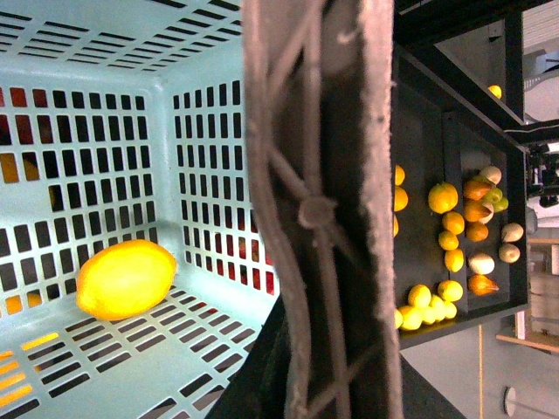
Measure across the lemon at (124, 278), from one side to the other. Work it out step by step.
True size ≈ 6.1 cm
Opposite edges: (113, 244), (137, 314)
Size in pixels = √((137 - 113)² + (314 - 244)²) = 74 px
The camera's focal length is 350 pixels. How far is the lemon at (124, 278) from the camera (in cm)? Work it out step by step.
Distance = focal length × true size / size in pixels = 350 × 6.1 / 74 = 28.9 cm
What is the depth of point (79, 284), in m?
0.28
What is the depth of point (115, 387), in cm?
23.3
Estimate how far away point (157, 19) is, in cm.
20.1
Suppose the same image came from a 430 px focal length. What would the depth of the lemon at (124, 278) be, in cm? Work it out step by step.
Distance = focal length × true size / size in pixels = 430 × 6.1 / 74 = 35.4 cm
